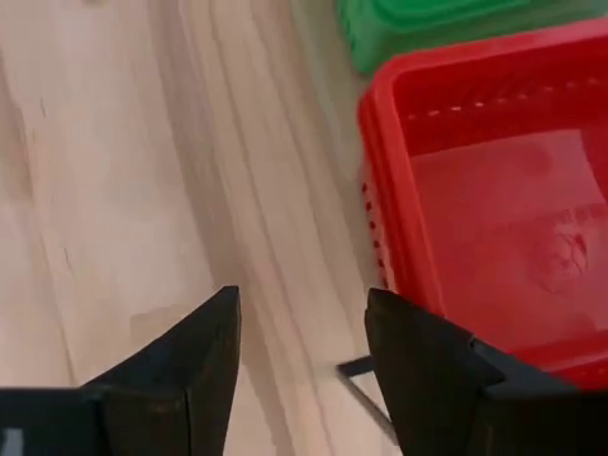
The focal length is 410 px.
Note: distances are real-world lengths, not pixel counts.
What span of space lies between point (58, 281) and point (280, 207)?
0.173 meters

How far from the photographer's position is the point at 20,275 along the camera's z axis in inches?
11.10

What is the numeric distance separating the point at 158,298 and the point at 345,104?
208 millimetres

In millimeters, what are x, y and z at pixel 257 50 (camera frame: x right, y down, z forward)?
(-37, -142, 326)

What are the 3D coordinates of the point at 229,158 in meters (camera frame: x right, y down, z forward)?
(-0.058, -0.053, 0.314)

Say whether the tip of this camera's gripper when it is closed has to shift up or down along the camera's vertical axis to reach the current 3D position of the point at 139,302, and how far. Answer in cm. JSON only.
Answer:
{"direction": "down", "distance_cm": 3.5}

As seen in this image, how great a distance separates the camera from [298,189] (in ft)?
1.052

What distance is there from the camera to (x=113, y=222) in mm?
296

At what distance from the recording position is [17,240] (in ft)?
0.932

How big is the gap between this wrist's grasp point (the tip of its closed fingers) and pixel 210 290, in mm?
207

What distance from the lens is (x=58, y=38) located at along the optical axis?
303 millimetres

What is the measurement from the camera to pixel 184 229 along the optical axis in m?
0.303

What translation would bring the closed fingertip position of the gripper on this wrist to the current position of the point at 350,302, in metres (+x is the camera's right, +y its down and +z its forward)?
(0.034, 0.037, 0.210)

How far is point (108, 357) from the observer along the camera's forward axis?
286 millimetres

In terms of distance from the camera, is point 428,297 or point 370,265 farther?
point 370,265

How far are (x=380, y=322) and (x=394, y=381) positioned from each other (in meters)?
0.013

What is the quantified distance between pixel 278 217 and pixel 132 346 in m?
0.144

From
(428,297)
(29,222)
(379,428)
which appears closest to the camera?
(428,297)

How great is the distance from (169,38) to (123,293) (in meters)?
0.201

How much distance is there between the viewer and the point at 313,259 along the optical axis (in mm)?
318

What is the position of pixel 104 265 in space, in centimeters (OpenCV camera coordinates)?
(-14.8, 2.8, 29.1)

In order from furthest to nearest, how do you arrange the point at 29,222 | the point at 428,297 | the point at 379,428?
the point at 379,428 → the point at 29,222 → the point at 428,297

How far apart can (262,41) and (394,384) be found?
304mm

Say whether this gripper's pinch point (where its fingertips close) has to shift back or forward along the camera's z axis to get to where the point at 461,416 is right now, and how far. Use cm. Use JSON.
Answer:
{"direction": "back", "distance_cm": 4.3}

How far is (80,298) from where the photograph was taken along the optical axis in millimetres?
287

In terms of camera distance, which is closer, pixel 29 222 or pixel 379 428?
pixel 29 222
